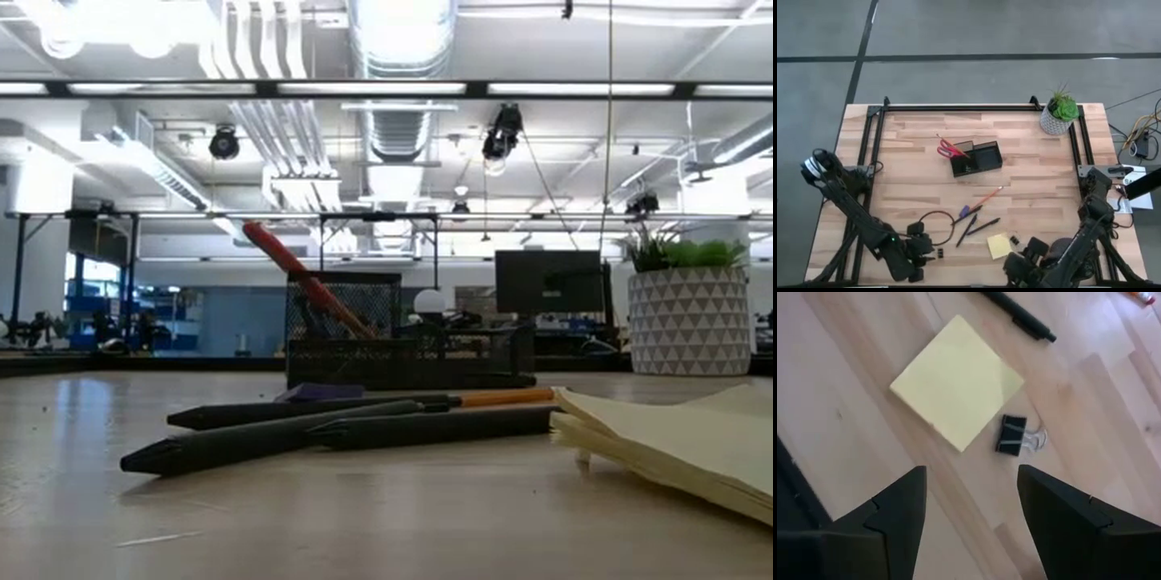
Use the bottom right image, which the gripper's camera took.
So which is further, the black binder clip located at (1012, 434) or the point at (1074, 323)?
The point at (1074, 323)
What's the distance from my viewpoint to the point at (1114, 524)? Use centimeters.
6 centimeters
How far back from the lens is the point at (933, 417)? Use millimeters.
200 millimeters
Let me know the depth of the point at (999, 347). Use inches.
9 inches
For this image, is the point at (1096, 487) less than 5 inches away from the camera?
No
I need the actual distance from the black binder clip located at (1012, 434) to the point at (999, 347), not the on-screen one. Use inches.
3 inches
